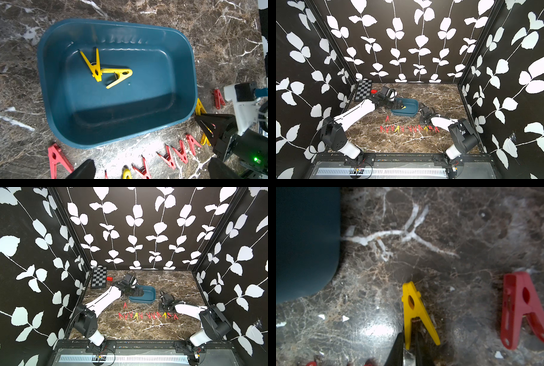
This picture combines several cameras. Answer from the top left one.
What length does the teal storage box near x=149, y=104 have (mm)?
246 mm

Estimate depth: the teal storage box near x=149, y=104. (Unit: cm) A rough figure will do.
26 cm

